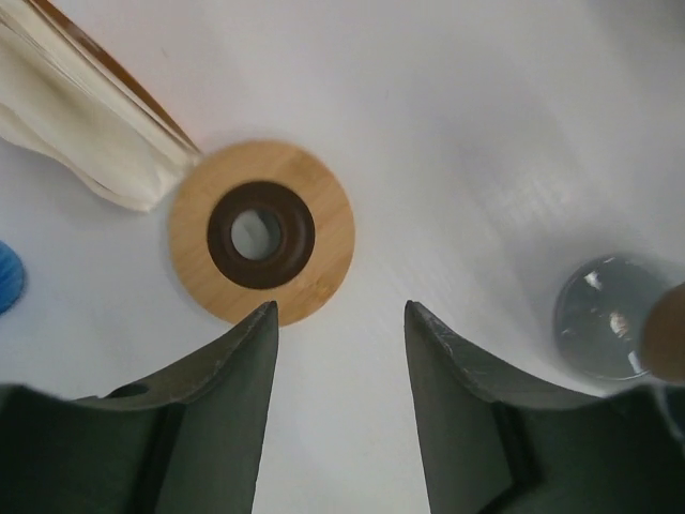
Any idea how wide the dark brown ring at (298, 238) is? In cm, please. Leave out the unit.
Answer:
6.7
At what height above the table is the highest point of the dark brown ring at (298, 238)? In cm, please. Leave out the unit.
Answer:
2.0
